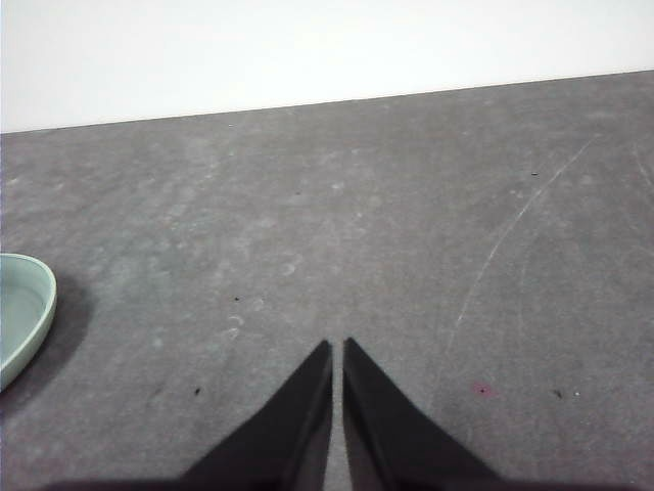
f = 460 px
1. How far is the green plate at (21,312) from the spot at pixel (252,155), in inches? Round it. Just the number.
12
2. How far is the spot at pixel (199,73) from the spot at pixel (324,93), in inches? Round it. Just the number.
7
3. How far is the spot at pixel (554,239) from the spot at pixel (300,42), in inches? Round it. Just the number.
19
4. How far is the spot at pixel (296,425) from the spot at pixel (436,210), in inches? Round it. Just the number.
14
